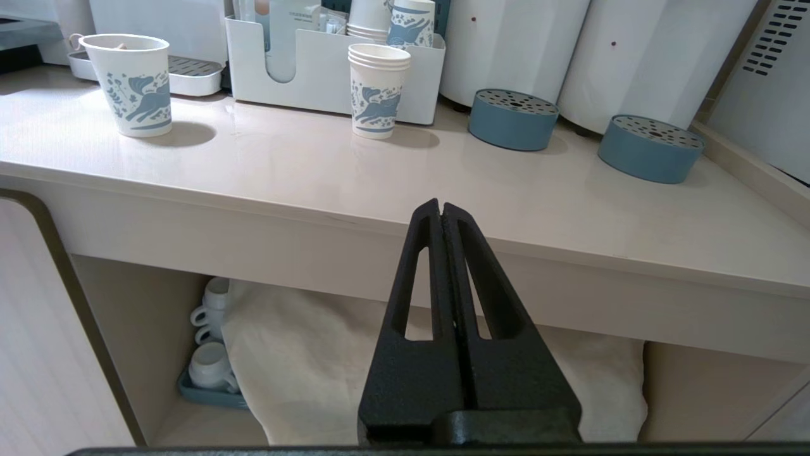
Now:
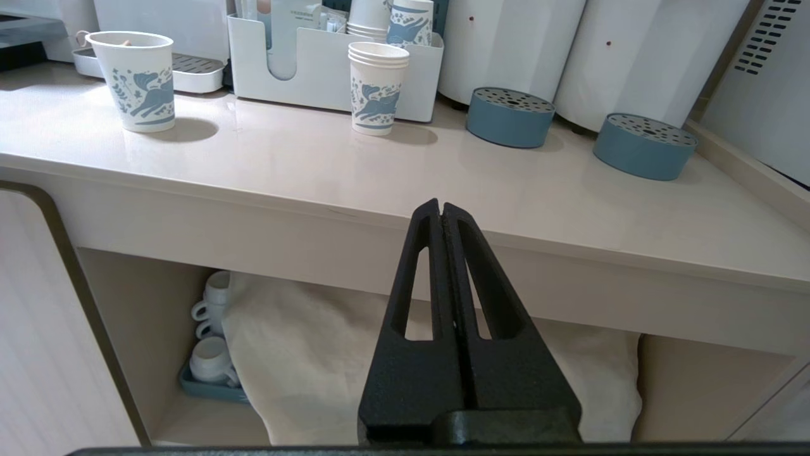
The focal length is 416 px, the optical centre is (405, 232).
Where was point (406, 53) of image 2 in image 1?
[407, 55]
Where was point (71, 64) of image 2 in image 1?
[67, 67]
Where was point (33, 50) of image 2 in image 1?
[28, 53]
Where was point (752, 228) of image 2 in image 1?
[761, 233]
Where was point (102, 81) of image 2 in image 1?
[98, 85]
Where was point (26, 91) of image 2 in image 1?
[20, 95]
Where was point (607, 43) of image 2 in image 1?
[612, 43]
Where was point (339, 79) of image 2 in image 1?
[339, 81]
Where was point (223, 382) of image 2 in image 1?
[222, 388]
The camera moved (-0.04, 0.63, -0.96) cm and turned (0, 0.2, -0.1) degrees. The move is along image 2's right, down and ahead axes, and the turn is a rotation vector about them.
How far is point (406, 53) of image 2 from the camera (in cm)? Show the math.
Same point in image 1: (407, 55)
Lens distortion: small
Without the rotation = (407, 55) rotated by (0, -0.2, 0.1) degrees = (406, 55)
Shift in y = 55 − 53 = 2 px, too small to triangulate
Estimated depth ≈ 50.9 cm
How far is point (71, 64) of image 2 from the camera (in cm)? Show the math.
Same point in image 1: (67, 67)
Lens distortion: small
Without the rotation = (67, 67) rotated by (0, -0.2, 0.1) degrees = (65, 66)
Shift in x = 65 − 71 = -6 px, too small to triangulate
Estimated depth ≈ 59.5 cm
